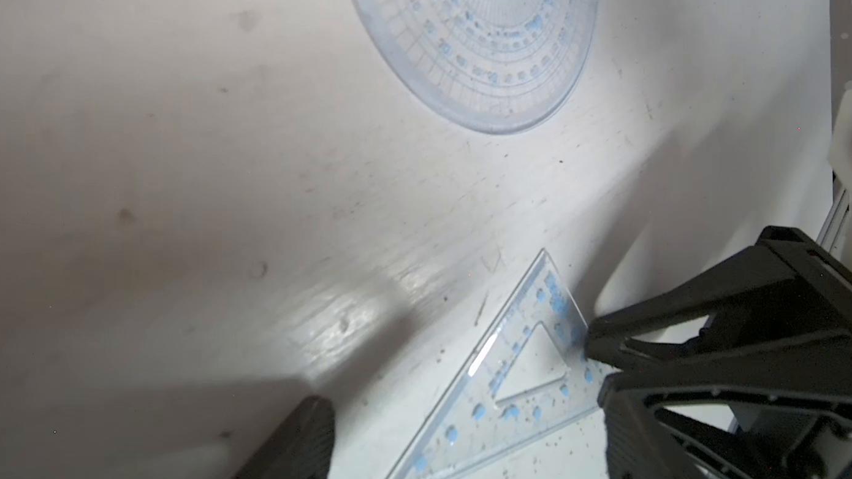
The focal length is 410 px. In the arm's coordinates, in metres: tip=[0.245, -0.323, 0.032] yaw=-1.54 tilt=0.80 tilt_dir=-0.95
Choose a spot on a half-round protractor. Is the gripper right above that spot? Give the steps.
Half-round protractor: at (479, 16)
Going straight down, the gripper lands at: (411, 368)
Gap right in the image ~ 0.024 m
Gap up in the image ~ 0.094 m
Image right, in the arm's axes = (cos(yaw), sin(yaw)) = (cos(-1.54), sin(-1.54)) = (0.031, -1.000)
Image up, in the arm's axes = (-sin(yaw), cos(yaw)) = (1.000, 0.031)
Move = gap right * image right + gap up * image up = 0.024 * (0.031, -1.000) + 0.094 * (1.000, 0.031) = (0.095, -0.021) m
New position = tip + move = (0.245, -0.323) + (0.095, -0.021) = (0.340, -0.344) m
Length of the move = sqrt(0.095**2 + (-0.021)**2) = 0.097 m
Lined up (within 0.02 m)? 0.097 >= 0.02, so no
